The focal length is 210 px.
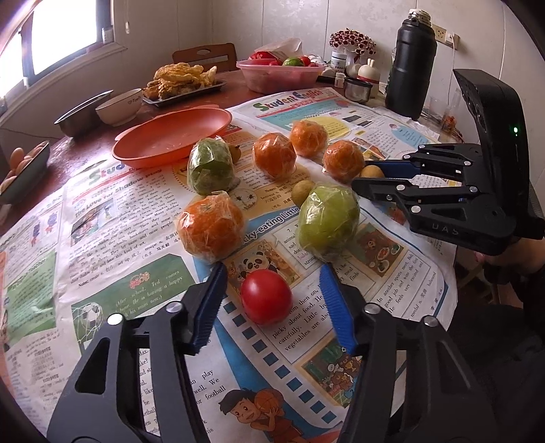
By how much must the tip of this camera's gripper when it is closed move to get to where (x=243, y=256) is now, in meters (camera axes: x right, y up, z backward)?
(-0.019, 0.009, -0.006)

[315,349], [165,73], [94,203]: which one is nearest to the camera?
[315,349]

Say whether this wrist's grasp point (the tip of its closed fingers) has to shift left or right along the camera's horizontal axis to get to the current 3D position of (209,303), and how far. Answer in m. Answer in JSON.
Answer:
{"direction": "left", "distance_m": 0.027}

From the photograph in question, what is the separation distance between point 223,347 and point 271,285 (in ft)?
0.148

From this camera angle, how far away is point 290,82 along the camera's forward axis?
0.370 metres

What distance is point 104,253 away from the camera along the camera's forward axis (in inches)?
4.96

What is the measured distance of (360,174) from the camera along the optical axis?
180 mm

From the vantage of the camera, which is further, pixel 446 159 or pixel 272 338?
pixel 446 159

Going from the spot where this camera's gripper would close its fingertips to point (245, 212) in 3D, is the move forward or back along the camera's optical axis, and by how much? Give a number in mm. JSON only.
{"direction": "forward", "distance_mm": 33}

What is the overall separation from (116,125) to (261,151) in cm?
38.5

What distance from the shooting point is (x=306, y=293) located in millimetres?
120

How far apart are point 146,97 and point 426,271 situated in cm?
67.0

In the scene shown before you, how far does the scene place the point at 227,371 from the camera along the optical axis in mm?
86

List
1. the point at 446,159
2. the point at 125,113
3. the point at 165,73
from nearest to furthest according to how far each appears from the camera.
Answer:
the point at 446,159
the point at 125,113
the point at 165,73

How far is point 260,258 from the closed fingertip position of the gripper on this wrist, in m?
0.013

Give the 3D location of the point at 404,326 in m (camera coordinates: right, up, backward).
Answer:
(0.052, -0.043, -0.062)

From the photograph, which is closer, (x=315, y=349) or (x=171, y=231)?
(x=315, y=349)

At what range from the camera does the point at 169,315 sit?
2.57 inches

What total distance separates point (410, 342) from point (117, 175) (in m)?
0.290

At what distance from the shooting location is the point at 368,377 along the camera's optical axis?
42 millimetres

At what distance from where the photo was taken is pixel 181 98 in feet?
1.287

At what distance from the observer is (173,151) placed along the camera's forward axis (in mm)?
181

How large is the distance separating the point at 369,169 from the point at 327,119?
175 mm

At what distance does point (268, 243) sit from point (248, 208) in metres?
0.038

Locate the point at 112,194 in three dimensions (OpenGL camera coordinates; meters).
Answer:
(-0.167, 0.025, -0.171)

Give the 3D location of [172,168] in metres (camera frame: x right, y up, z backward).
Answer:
(-0.105, 0.052, -0.199)

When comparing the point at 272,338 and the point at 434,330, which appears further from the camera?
the point at 272,338
